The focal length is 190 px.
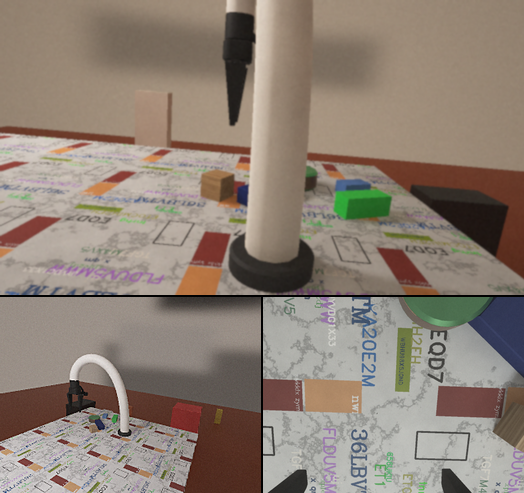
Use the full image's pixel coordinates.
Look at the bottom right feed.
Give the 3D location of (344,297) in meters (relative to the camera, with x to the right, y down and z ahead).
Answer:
(-0.048, -0.094, 0.189)

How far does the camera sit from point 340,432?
0.215 meters

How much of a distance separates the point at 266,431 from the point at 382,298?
186mm

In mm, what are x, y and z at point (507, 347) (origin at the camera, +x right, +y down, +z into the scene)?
(105, -43, 179)

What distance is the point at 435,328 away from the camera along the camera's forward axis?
18.0 centimetres

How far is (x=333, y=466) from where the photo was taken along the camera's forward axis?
22.2 cm

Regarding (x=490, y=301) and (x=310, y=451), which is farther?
(x=310, y=451)

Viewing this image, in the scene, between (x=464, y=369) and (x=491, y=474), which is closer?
(x=464, y=369)

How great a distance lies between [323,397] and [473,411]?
16.3cm

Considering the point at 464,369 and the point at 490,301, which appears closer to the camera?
the point at 490,301

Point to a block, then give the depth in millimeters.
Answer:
(516, 427), 191 millimeters

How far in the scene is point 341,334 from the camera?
195mm

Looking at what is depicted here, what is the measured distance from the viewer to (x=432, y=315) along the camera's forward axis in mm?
161

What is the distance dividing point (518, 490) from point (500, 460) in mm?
47

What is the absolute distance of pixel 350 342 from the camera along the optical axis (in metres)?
0.197

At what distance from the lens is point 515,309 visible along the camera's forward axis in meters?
0.170

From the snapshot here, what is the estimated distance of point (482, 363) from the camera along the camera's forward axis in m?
0.205

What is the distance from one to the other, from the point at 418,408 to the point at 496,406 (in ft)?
0.281
